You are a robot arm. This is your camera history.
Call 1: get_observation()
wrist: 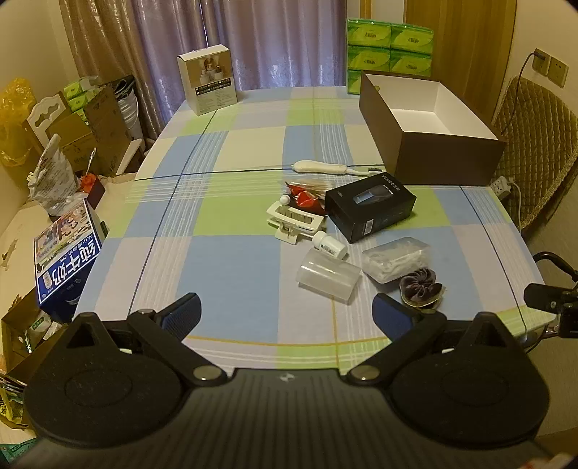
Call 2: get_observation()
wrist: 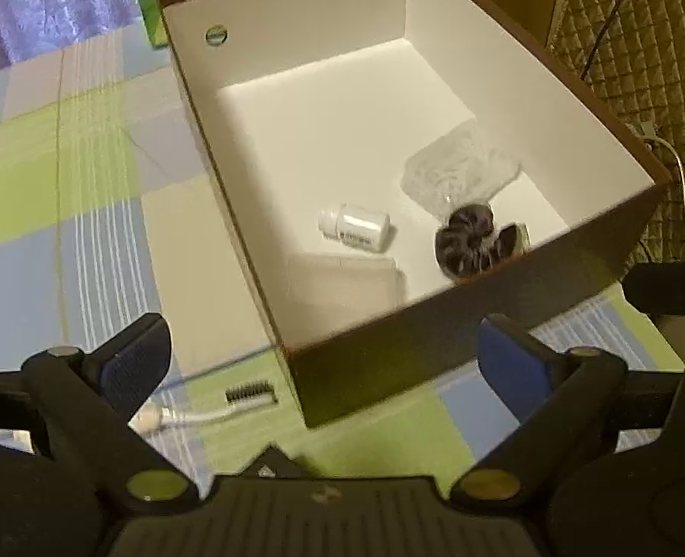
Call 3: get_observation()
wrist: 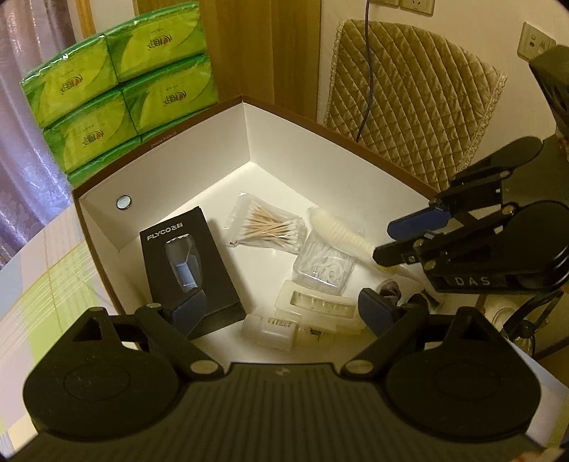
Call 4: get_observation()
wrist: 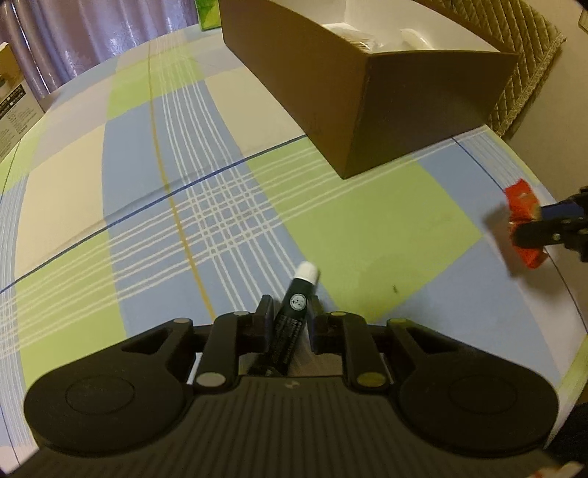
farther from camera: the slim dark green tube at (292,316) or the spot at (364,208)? the spot at (364,208)
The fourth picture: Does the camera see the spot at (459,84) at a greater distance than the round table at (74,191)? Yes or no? no
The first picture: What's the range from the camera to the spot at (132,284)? 37.0 centimeters
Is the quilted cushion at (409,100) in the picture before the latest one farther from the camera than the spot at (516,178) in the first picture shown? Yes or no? no
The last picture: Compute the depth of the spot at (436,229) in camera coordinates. 20.8 centimeters
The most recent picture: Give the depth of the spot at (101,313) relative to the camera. 17.4 centimeters
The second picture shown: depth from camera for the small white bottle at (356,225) 40.4 centimeters
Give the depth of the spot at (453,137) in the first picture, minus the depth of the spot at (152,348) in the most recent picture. 30.8 centimeters
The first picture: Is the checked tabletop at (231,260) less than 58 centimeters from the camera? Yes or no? yes
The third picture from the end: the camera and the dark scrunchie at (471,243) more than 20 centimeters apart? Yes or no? yes
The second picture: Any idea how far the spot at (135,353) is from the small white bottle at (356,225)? 29.6 centimeters
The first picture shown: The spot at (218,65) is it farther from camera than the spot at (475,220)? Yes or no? yes
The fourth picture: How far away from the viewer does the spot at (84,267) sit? 19.1 centimeters
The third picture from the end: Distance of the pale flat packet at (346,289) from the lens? 40.1 centimeters
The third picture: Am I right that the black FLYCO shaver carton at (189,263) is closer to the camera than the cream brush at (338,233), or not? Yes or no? yes
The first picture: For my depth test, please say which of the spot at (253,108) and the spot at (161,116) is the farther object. the spot at (161,116)
